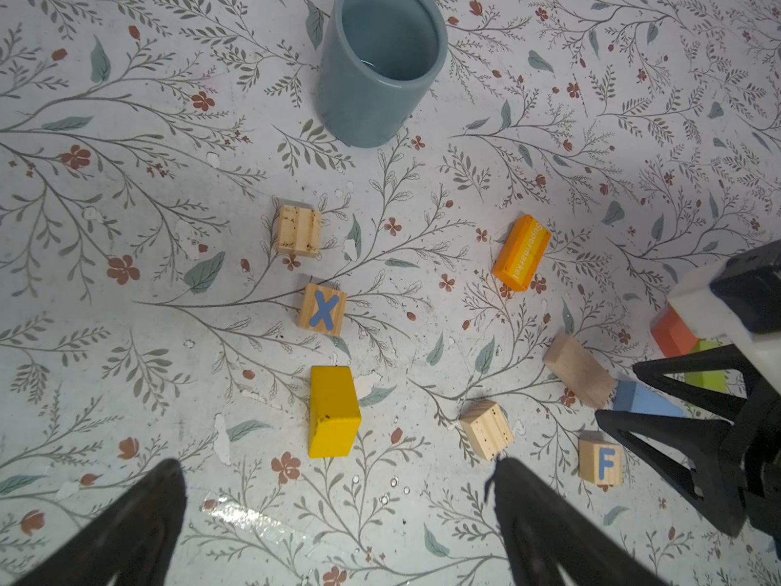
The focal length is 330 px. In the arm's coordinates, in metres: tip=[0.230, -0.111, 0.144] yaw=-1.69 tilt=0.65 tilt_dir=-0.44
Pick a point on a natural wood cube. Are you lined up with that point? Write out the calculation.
Natural wood cube: at (300, 222)
Going straight down, the gripper lands at: (290, 399)
Offset right in the picture ≈ 0.003 m
Offset up in the picture ≈ 0.115 m
Picture right, in the arm's axes = (cos(yaw), sin(yaw)) = (cos(-1.69), sin(-1.69)) = (-0.119, -0.993)
Picture up, in the arm's axes = (-sin(yaw), cos(yaw)) = (0.993, -0.119)
Move = offset right × picture right + offset up × picture up = 0.003 × (-0.119, -0.993) + 0.115 × (0.993, -0.119) = (0.114, -0.017) m
Target = tip + move = (0.230, -0.111) + (0.114, -0.017) = (0.344, -0.128) m
Length of the move = √(0.114² + (-0.017)²) = 0.115 m
Lined up (within 0.02 m)? 0.115 ≥ 0.02, so no
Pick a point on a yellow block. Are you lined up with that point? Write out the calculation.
Yellow block: at (333, 406)
Going straight down, the gripper lands at: (290, 399)
Offset right in the picture ≈ 0.025 m
Offset up in the picture ≈ -0.002 m
Picture right, in the arm's axes = (cos(yaw), sin(yaw)) = (cos(-1.69), sin(-1.69)) = (-0.119, -0.993)
Picture up, in the arm's axes = (-sin(yaw), cos(yaw)) = (0.993, -0.119)
Move = offset right × picture right + offset up × picture up = 0.025 × (-0.119, -0.993) + (-0.002) × (0.993, -0.119) = (-0.005, -0.025) m
Target = tip + move = (0.230, -0.111) + (-0.005, -0.025) = (0.225, -0.136) m
Length of the move = √((-0.005)² + (-0.025)²) = 0.025 m
Lined up (within 0.02 m)? 0.025 ≥ 0.02, so no
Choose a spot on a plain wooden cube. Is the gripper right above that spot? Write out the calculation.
Plain wooden cube: at (570, 361)
Going straight down, the gripper lands at: (290, 399)
Offset right in the picture ≈ 0.234 m
Offset up in the picture ≈ 0.022 m
Picture right, in the arm's axes = (cos(yaw), sin(yaw)) = (cos(-1.69), sin(-1.69)) = (-0.119, -0.993)
Picture up, in the arm's axes = (-sin(yaw), cos(yaw)) = (0.993, -0.119)
Move = offset right × picture right + offset up × picture up = 0.234 × (-0.119, -0.993) + 0.022 × (0.993, -0.119) = (-0.006, -0.235) m
Target = tip + move = (0.230, -0.111) + (-0.006, -0.235) = (0.224, -0.346) m
Length of the move = √((-0.006)² + (-0.235)²) = 0.235 m
Lined up (within 0.02 m)? 0.235 ≥ 0.02, so no
